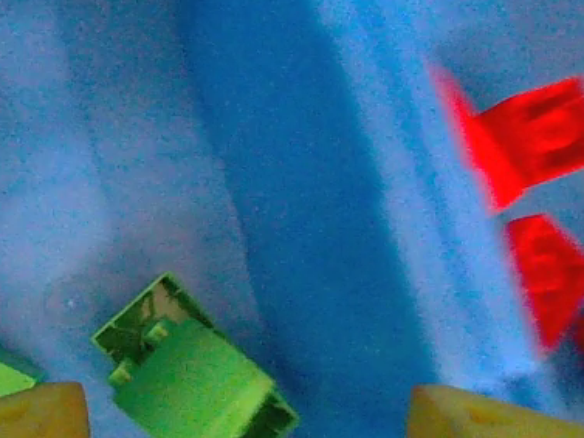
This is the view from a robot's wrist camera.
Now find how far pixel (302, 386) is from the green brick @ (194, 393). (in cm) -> 4.7cm
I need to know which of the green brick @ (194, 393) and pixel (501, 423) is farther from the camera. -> the green brick @ (194, 393)
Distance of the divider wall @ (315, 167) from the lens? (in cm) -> 14.9cm
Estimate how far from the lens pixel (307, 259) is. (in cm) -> 16.7cm
